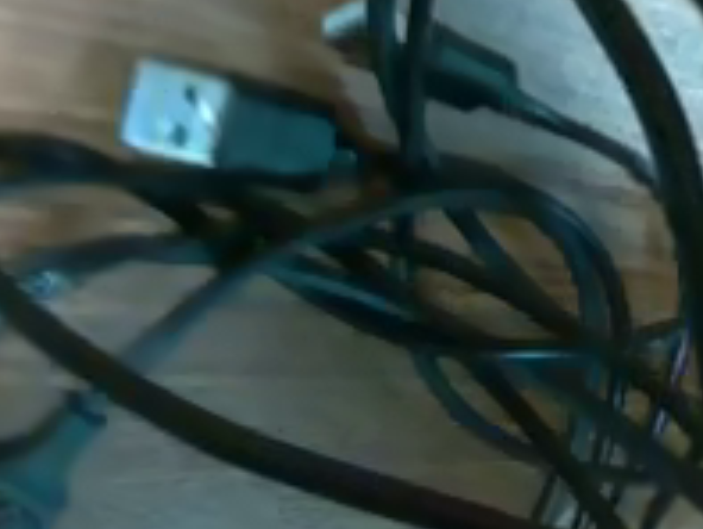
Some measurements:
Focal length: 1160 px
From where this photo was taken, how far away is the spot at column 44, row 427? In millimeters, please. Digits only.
182
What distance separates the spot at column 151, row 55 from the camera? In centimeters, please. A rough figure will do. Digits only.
17
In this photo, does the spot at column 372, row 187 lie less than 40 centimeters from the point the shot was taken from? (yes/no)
yes
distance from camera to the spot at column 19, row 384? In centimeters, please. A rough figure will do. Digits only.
18
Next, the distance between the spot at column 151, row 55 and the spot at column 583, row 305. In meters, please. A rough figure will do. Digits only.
0.10
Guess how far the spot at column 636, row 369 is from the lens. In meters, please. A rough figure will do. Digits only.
0.22
